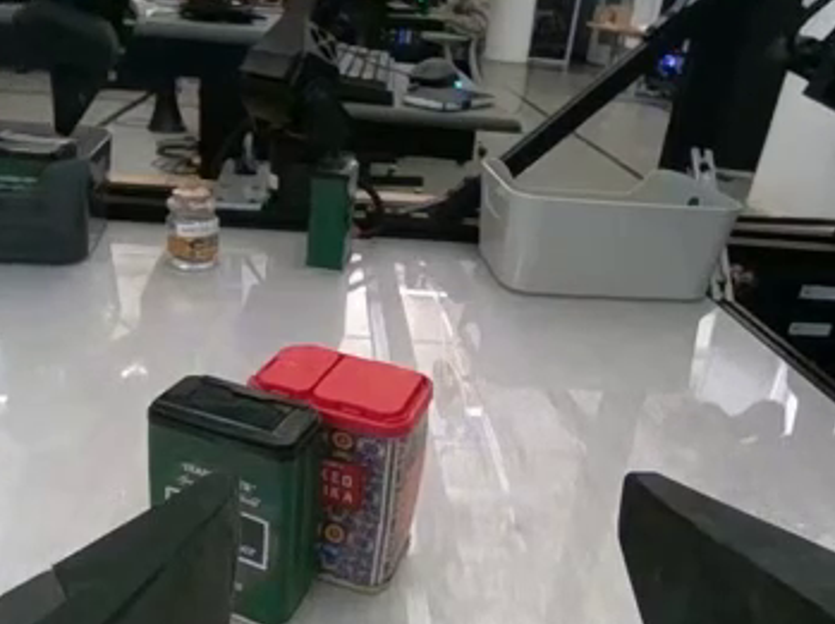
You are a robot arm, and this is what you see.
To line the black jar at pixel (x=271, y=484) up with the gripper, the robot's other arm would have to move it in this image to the right.
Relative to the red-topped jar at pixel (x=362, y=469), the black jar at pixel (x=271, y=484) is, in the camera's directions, 3.1cm left, 0.2cm down and 2.3cm back.
